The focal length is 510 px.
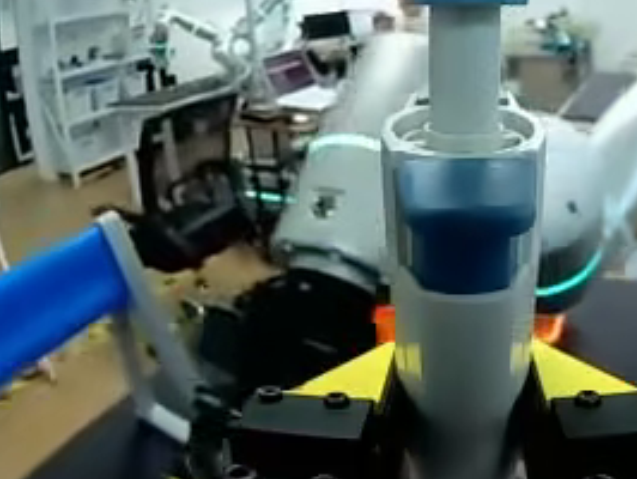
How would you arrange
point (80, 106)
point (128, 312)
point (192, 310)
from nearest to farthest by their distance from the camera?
point (128, 312), point (192, 310), point (80, 106)

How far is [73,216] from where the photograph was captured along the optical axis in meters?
3.601

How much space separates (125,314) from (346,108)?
1.030ft

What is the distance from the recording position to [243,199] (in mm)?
1899

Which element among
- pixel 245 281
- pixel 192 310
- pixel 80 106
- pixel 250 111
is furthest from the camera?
pixel 80 106

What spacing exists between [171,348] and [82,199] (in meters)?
3.935

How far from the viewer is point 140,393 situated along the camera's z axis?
55.3 cm

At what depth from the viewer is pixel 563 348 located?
1.873 ft

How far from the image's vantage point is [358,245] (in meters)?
0.296

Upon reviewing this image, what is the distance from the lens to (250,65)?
2.965 meters

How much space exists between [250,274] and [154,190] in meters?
1.004

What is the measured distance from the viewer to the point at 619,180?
0.351 metres

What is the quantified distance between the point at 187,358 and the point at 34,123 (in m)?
4.913

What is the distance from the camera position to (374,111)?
0.327 meters

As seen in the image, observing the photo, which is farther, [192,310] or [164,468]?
[192,310]

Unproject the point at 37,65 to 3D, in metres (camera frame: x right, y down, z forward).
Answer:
(-2.804, -1.451, 4.146)

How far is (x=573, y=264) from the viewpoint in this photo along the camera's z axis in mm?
307

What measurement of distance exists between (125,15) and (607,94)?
446.9cm

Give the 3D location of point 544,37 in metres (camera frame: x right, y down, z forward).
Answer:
(1.762, -1.606, 3.513)

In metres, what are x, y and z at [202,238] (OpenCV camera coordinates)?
(-0.396, 0.005, 1.702)

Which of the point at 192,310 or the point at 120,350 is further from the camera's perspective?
the point at 192,310

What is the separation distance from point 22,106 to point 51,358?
4199mm
